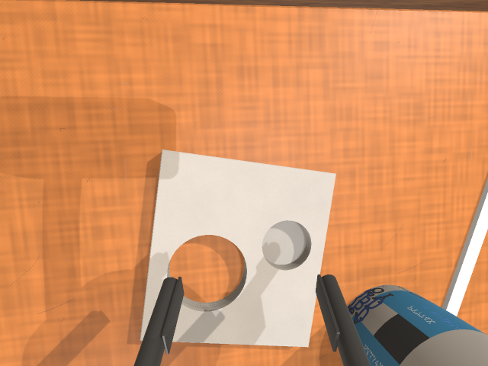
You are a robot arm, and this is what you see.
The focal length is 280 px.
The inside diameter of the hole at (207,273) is 5.1 cm.
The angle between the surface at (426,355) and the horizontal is 90°.
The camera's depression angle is 81°.
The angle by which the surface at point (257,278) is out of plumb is 90°.
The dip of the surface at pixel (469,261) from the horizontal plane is 0°.
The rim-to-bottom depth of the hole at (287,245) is 0.9 cm.
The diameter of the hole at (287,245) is 3.4 cm.
